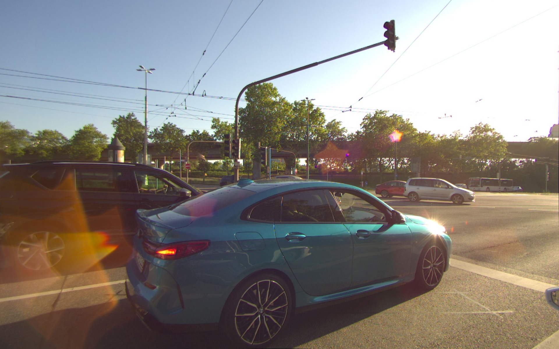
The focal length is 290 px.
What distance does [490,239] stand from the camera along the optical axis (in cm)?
708

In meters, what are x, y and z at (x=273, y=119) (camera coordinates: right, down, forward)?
(-1.35, -8.72, 45.56)

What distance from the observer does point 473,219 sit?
10.5 m

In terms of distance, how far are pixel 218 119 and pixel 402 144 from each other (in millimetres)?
41479

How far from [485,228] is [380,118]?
209ft

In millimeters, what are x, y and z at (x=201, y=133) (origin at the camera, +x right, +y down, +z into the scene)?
(-15869, -8112, 56758)

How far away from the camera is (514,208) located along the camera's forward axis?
1423 cm

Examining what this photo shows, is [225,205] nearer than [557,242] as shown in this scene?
Yes

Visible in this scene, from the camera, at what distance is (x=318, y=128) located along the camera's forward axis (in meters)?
57.9

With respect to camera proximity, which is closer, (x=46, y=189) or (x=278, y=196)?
(x=278, y=196)

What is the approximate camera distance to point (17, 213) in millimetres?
4039

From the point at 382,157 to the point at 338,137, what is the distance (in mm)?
14747

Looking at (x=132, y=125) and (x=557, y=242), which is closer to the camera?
(x=557, y=242)

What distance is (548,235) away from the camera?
25.6 feet

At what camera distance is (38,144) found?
261ft

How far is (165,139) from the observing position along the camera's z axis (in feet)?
258

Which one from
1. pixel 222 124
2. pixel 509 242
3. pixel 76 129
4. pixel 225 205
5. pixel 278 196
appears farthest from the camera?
pixel 76 129

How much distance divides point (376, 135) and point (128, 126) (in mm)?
59081

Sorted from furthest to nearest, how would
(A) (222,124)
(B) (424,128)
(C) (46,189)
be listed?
(B) (424,128) > (A) (222,124) > (C) (46,189)

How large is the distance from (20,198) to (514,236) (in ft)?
34.3

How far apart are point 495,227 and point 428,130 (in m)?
68.3

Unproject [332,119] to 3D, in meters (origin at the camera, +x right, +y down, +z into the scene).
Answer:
(13.76, -14.85, 77.90)

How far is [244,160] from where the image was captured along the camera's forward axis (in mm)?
70090
